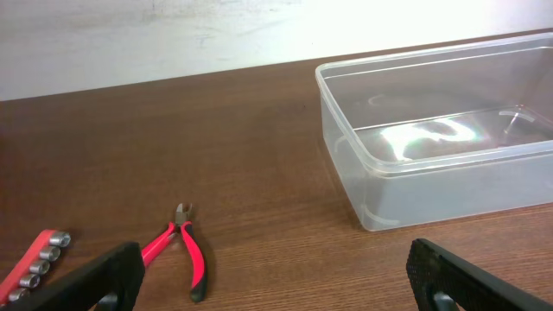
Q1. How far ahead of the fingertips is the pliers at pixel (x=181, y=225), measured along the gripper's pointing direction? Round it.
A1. 15 centimetres

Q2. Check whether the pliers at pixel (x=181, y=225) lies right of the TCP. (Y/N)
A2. N

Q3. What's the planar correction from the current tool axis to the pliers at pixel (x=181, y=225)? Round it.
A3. 10 centimetres to the left, 12 centimetres down

